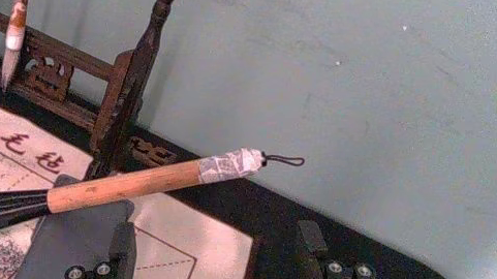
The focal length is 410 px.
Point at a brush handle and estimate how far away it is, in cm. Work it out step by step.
Location: (240, 162)
Edge pixels: (48, 203), (263, 158)
Apparent size = √((263 − 48)² + (203 − 158)²) = 220 px
Actual size ≈ 11.5 cm
Depth = focal length × actual size ÷ apparent size = 410 × 11.5 ÷ 220 = 21.4 cm
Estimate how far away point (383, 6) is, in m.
0.357
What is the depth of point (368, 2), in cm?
36.0
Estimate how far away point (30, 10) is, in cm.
46.1
